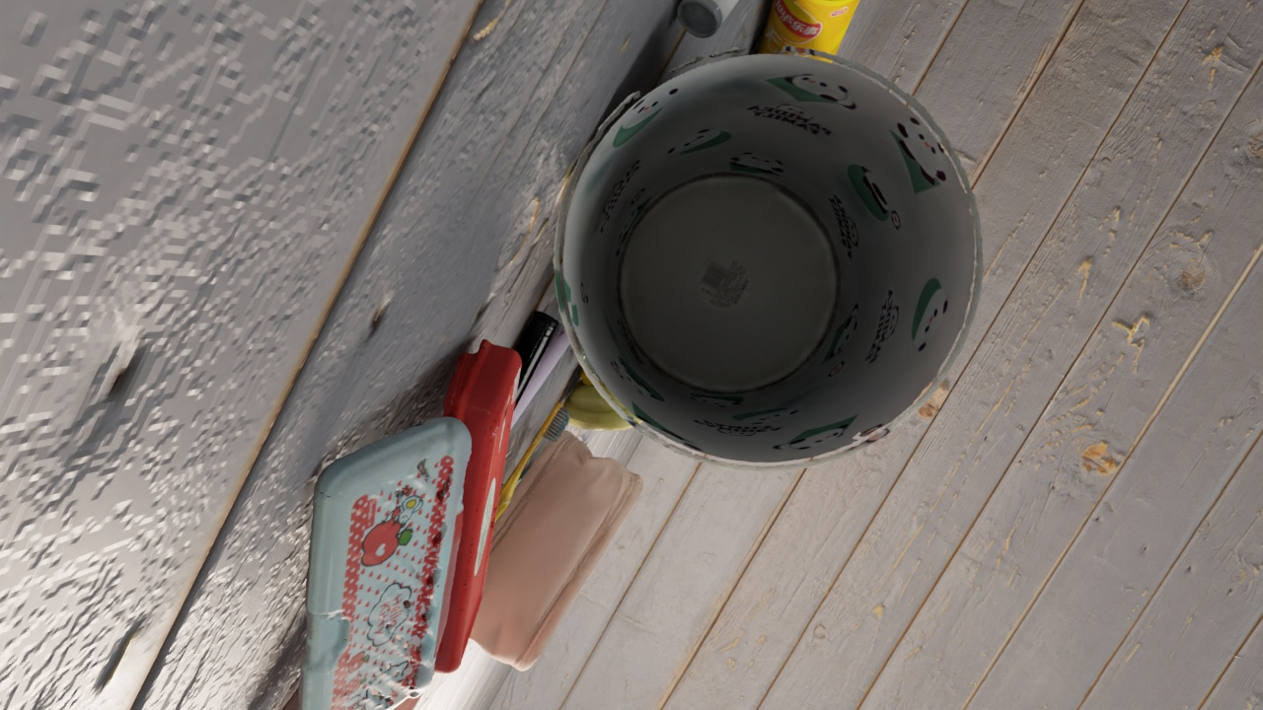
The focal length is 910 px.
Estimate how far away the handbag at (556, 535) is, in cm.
83.5
